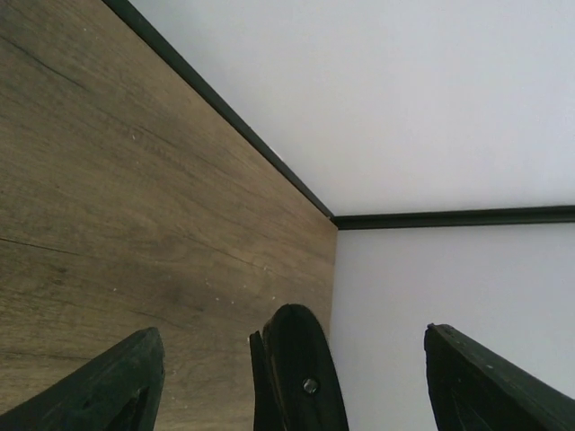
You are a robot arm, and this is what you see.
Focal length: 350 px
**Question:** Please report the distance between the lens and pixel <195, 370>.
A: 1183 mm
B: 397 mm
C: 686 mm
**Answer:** B

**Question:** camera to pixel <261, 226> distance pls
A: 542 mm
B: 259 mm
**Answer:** A

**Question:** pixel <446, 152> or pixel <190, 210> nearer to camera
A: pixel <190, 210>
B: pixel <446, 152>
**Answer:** A

